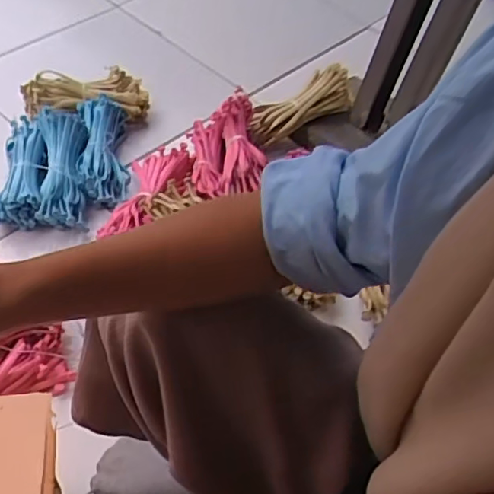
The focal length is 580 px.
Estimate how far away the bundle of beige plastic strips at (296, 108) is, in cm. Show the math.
Edges: (249, 130), (350, 82)
Physical size ≈ 19.3 cm
Size in pixels = √((350 - 249)² + (130 - 82)²) = 112 px
Distance from the camera = focal length · physical size / size in pixels = 580 · 19.3 / 112 = 99.9 cm
